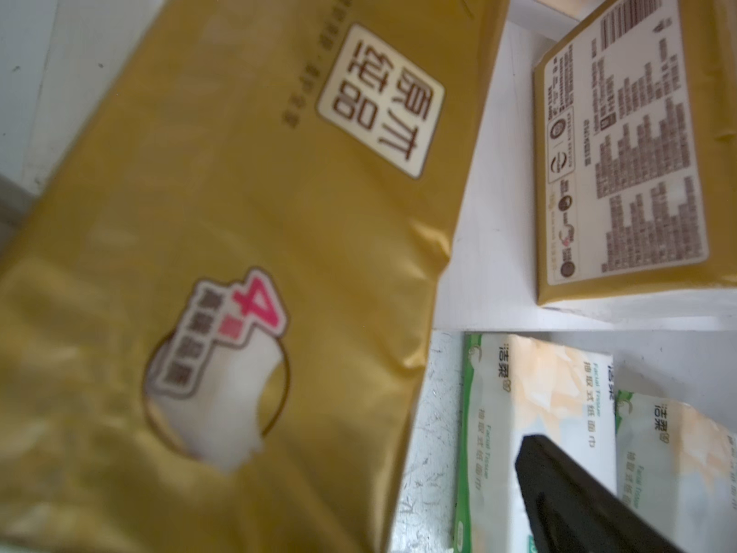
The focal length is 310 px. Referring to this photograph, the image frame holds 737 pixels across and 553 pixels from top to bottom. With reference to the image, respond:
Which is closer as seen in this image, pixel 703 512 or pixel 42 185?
pixel 42 185

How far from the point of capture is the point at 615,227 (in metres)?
0.139

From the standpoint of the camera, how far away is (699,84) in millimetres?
121

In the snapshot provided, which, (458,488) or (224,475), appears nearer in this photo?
(224,475)

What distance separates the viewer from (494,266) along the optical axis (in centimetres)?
17.0

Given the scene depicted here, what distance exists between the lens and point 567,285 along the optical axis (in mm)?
159

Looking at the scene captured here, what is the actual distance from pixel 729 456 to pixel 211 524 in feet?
1.150

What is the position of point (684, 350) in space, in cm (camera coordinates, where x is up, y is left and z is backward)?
(-7.2, -32.9, -31.6)

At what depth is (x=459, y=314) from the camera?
0.158 m

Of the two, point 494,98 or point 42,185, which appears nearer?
point 42,185

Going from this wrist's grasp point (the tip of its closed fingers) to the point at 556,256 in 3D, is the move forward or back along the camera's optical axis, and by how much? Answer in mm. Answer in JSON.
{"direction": "forward", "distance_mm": 70}

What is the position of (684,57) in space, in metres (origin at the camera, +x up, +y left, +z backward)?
(0.085, -0.131, -0.125)

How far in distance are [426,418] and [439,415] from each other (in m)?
0.010

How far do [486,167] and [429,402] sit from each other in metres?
0.149

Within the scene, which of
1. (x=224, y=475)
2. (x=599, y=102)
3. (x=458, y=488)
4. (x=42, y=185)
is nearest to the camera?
(x=224, y=475)

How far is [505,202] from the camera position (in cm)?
18.0

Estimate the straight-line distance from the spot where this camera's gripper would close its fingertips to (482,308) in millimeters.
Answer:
96

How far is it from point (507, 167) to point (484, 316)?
0.088 m

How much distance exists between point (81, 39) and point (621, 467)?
411mm

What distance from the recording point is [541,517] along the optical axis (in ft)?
0.272

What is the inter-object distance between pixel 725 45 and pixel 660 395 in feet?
0.971

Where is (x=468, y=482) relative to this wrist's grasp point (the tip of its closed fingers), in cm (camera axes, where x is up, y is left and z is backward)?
(-7.3, -6.2, -10.1)

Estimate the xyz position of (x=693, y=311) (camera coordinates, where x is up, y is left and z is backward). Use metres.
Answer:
(-0.015, -0.155, -0.145)

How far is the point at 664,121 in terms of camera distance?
127 millimetres

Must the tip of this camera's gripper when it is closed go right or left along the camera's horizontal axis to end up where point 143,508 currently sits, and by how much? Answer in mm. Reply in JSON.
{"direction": "left", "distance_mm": 50}

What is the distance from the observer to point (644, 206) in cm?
13.0

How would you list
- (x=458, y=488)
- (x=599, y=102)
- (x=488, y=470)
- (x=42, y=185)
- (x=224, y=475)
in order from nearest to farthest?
(x=224, y=475) → (x=42, y=185) → (x=599, y=102) → (x=488, y=470) → (x=458, y=488)
